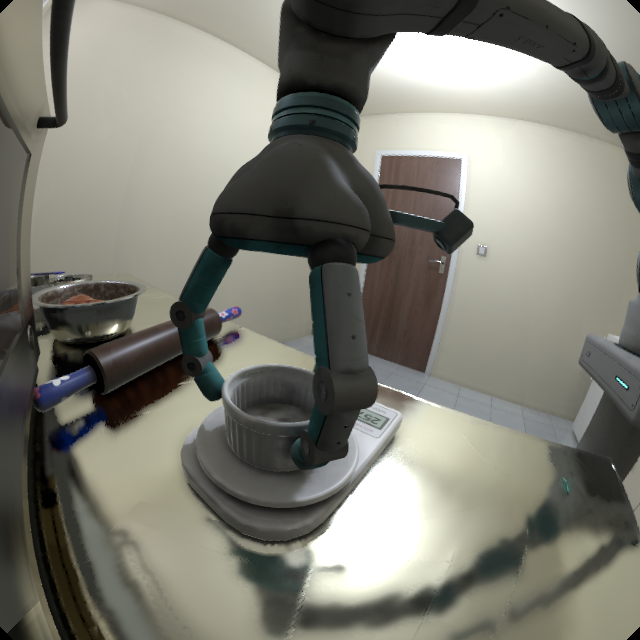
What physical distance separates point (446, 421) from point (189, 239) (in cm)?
172.3

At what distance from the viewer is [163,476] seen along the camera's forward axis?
0.175 metres

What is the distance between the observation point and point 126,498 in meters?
0.138

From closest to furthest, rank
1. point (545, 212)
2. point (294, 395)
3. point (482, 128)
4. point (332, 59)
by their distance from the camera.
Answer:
point (332, 59) → point (294, 395) → point (545, 212) → point (482, 128)

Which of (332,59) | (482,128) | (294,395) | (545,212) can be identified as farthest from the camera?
(482,128)

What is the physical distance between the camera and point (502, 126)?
150.7 centimetres

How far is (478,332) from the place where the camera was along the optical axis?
1.991m

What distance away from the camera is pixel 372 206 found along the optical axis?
138mm

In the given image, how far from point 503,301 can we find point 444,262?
0.610 metres

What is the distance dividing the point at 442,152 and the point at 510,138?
0.669m

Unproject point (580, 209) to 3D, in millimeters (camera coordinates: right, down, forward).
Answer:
(2106, -893, 1284)

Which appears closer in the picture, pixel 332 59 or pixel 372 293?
pixel 332 59

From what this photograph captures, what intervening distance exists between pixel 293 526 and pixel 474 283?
228.4 cm

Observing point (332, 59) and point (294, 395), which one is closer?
point (332, 59)

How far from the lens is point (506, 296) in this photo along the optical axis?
181.2 cm

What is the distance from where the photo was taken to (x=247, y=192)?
111 millimetres

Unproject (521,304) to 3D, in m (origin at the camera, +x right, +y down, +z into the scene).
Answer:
(1.641, -0.126, 1.743)

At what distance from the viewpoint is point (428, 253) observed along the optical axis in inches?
84.85

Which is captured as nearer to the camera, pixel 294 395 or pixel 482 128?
pixel 294 395

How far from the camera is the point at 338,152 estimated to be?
12.9 cm

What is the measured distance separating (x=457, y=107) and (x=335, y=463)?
2732 mm

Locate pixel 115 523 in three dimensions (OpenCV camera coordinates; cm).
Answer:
(-15.0, 14.9, 11.3)

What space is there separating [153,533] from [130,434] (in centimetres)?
12.1
